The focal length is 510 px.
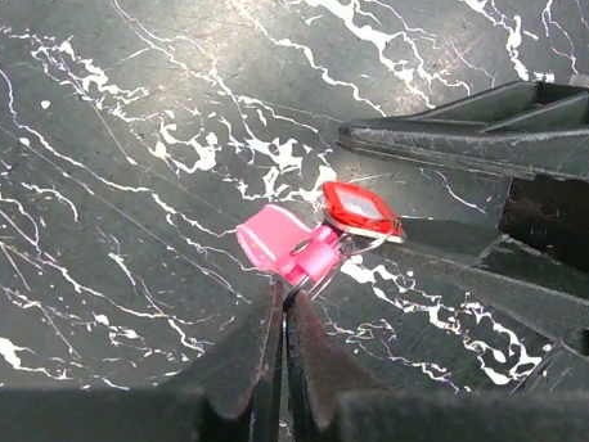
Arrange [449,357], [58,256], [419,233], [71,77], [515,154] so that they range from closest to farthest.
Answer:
1. [515,154]
2. [419,233]
3. [71,77]
4. [58,256]
5. [449,357]

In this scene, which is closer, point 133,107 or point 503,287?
point 503,287

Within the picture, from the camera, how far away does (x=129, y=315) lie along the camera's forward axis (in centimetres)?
35.0

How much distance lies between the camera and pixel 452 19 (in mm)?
338

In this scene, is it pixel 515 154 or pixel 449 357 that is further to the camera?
pixel 449 357

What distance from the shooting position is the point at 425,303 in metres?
0.386

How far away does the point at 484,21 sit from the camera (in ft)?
1.121

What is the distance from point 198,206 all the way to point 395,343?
184mm

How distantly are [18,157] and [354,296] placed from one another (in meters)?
0.245

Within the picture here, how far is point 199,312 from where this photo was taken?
35.8 centimetres

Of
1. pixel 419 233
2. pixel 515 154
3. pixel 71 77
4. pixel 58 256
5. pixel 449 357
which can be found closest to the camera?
pixel 515 154

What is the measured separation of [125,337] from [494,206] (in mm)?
285

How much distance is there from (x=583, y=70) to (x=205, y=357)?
0.378 metres

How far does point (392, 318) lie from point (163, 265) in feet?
0.572

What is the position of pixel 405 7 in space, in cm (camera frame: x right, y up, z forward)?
(7.3, 14.0, 33.1)

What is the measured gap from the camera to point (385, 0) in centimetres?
32.8

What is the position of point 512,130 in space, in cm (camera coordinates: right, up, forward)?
(6.4, 2.7, 14.9)

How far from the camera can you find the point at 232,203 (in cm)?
34.3

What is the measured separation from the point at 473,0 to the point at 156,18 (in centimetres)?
20.8

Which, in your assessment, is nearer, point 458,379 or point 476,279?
point 476,279

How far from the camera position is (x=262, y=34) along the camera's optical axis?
321 millimetres

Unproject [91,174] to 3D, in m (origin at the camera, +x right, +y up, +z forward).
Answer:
(-0.131, 0.030, 0.324)

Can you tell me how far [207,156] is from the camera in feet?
1.092
